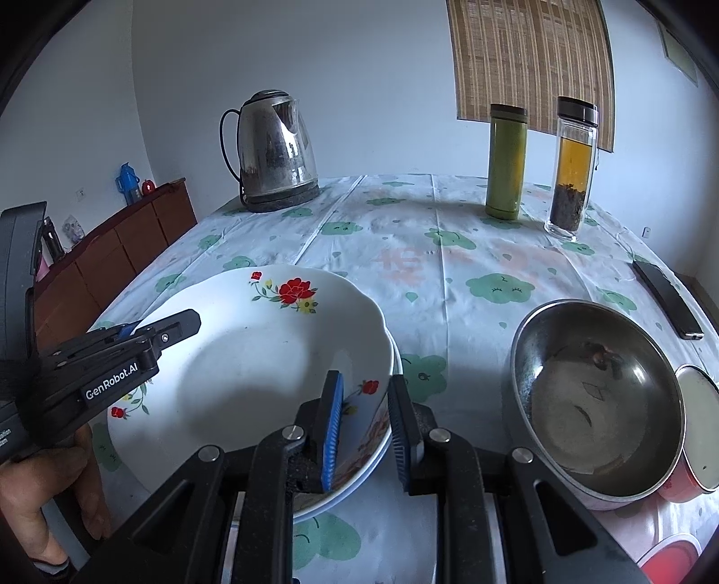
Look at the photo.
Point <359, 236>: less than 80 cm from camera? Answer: yes
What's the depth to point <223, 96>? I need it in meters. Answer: around 1.320 m
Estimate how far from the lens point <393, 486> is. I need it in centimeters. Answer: around 12.7 cm
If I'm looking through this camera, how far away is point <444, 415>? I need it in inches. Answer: around 6.2 in
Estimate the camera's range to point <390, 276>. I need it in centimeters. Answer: around 27.7 cm
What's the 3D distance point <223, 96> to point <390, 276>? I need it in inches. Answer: around 80.9 in
